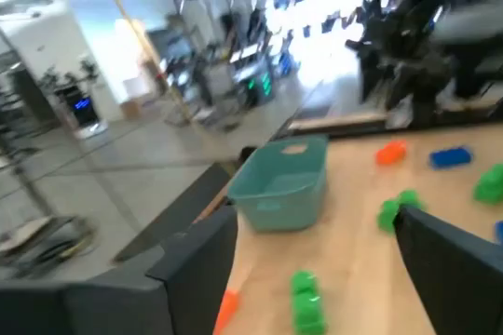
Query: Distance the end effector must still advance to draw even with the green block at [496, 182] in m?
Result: 0.285
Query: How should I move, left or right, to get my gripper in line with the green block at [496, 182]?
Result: right
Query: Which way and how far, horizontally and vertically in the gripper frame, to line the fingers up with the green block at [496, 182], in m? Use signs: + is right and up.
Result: 0.274, -0.101
